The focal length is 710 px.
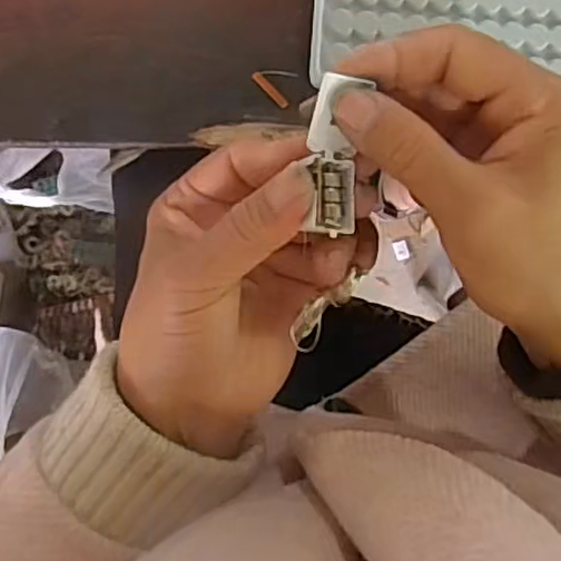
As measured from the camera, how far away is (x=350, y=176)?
244mm

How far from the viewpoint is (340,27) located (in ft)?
1.052

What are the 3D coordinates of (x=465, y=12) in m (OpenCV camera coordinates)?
(0.088, -0.127, 0.319)

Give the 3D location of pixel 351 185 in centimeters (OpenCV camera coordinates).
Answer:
(2.5, -3.4, 24.4)

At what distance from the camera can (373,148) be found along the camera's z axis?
0.230 meters

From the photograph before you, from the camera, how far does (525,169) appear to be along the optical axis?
0.220 metres

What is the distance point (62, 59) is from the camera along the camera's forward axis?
338 millimetres

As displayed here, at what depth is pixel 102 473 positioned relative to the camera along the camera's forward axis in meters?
0.282

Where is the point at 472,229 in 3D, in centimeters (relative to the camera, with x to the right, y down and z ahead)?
(6.1, -1.7, 22.1)

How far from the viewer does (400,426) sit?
0.403 meters

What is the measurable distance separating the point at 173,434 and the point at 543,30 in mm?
243

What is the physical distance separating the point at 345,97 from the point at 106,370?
5.51 inches

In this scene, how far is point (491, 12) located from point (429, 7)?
30 millimetres

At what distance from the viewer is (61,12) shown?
0.335m

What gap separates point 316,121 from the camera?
0.234m
